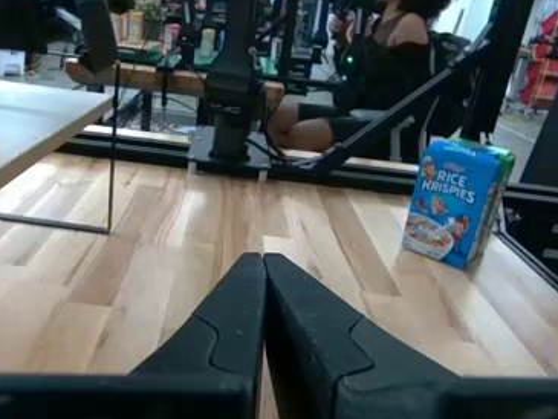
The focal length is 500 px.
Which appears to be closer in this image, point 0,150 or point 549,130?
point 0,150

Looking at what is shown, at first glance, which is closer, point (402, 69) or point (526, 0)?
point (526, 0)

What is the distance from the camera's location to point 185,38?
1812mm

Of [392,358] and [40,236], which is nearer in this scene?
[392,358]

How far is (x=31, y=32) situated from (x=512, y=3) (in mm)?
641

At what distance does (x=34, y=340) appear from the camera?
0.344 m

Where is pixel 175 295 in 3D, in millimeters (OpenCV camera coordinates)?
(-92, 76, 430)

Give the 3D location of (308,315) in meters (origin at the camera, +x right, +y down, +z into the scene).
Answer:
(0.004, 0.016, 0.077)

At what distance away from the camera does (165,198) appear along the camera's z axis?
2.071 feet

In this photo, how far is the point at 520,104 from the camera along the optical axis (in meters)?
4.593

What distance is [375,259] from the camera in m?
0.570

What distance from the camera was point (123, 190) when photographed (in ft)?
2.066

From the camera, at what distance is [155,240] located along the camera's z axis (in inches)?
20.39

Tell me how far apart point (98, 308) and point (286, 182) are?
425mm

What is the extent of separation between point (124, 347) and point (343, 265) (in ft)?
0.855

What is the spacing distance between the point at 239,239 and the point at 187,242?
0.061 meters

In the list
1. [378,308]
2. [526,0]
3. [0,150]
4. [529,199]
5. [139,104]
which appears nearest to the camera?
[0,150]

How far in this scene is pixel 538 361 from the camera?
439 mm

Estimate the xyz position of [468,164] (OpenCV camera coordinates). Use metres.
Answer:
(0.199, -0.048, 0.547)

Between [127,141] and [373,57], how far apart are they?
4.066 ft

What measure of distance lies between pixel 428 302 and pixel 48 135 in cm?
37.6

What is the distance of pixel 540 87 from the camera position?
4477 mm

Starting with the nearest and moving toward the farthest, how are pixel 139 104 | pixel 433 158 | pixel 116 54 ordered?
pixel 116 54 → pixel 433 158 → pixel 139 104
